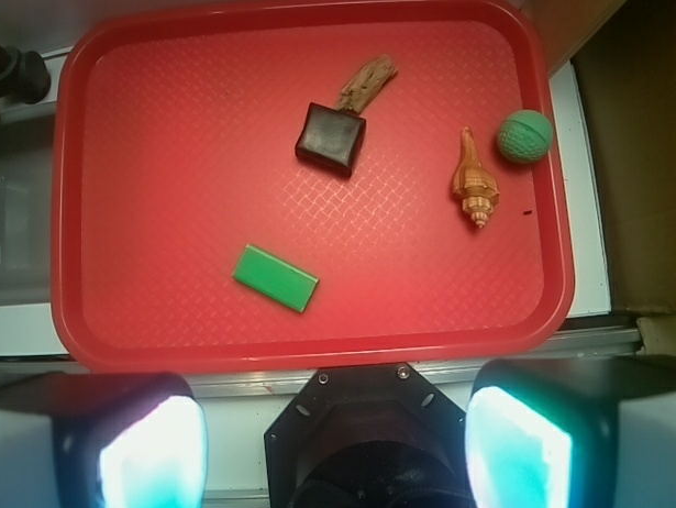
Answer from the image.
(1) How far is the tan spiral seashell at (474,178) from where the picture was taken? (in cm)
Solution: around 27.5 cm
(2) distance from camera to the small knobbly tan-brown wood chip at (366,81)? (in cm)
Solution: around 29.4 cm
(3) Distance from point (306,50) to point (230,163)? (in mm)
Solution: around 120 mm
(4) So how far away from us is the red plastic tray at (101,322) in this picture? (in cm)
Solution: around 28.1 cm
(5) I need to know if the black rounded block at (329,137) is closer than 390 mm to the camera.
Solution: yes
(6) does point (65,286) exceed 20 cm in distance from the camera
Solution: yes
